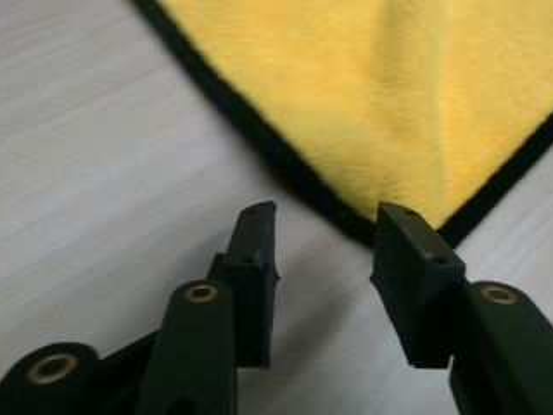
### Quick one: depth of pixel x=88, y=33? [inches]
6

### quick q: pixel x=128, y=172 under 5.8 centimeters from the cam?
No

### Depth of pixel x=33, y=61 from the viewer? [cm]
14

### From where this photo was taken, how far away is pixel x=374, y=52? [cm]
16

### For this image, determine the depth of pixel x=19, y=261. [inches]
4

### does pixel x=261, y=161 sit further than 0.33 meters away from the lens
No

